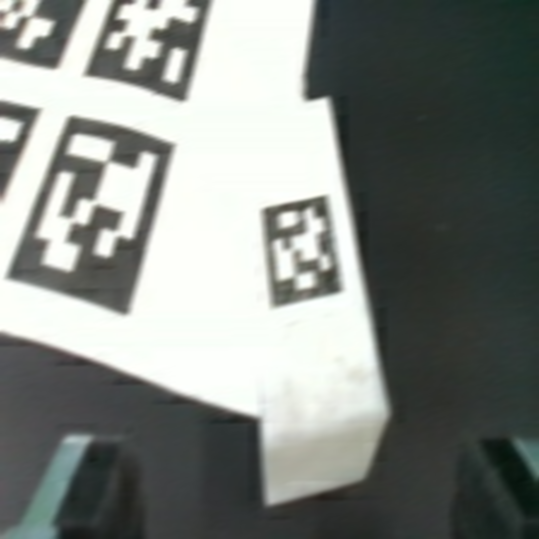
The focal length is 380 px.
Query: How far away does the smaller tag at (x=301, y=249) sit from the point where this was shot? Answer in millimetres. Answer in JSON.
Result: {"estimate_mm": 108}
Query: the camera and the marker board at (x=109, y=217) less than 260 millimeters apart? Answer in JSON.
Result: {"estimate": true}
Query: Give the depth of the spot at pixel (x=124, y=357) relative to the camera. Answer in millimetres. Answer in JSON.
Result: {"estimate_mm": 129}
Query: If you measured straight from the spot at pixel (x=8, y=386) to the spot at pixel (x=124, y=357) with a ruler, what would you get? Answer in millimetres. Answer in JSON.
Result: {"estimate_mm": 38}
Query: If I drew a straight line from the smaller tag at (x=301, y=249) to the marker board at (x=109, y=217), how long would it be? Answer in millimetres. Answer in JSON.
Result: {"estimate_mm": 82}
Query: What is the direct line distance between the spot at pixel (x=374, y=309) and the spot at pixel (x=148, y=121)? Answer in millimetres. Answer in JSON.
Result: {"estimate_mm": 104}
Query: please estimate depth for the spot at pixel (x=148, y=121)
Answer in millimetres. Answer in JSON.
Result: {"estimate_mm": 164}
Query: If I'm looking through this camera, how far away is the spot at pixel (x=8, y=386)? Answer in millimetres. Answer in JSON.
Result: {"estimate_mm": 126}
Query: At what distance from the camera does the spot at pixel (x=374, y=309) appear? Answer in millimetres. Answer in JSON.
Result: {"estimate_mm": 135}
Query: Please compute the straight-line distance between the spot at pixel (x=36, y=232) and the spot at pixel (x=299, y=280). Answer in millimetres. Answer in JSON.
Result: {"estimate_mm": 106}
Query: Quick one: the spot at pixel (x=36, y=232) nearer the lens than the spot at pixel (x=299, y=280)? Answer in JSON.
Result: {"estimate": false}
